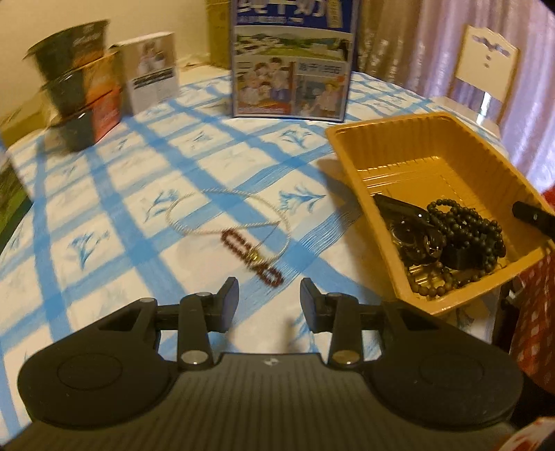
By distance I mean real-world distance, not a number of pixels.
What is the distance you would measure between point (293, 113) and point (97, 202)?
381 millimetres

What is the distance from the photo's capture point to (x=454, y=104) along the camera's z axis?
103.1 centimetres

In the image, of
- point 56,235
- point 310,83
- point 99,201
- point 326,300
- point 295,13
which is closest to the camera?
point 326,300

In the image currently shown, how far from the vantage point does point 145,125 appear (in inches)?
18.45

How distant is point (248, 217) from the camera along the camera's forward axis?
0.928 feet

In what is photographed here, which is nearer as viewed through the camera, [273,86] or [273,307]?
[273,307]

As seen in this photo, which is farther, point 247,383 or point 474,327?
point 474,327

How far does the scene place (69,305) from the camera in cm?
18.8

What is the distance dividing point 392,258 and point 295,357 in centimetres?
14.5

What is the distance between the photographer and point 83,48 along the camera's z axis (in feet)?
1.03

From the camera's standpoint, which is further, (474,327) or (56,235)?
(56,235)

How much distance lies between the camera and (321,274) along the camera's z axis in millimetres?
230

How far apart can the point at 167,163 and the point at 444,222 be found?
365mm

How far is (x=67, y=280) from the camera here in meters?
0.21

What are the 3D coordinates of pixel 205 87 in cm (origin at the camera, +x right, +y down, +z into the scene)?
(-18.5, -37.5, 65.0)

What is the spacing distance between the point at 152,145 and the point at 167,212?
0.614 ft

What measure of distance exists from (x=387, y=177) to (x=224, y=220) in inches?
9.02

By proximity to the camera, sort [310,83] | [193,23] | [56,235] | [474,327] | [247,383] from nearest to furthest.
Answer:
[247,383] → [474,327] → [56,235] → [310,83] → [193,23]

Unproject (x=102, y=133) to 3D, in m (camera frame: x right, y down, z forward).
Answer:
(-0.362, -0.187, 0.452)

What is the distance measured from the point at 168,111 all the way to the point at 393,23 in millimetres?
1663

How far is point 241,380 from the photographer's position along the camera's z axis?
52 mm

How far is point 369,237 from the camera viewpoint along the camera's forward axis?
26.3cm

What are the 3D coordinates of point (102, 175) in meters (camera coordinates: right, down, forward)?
(-0.263, -0.069, 0.341)
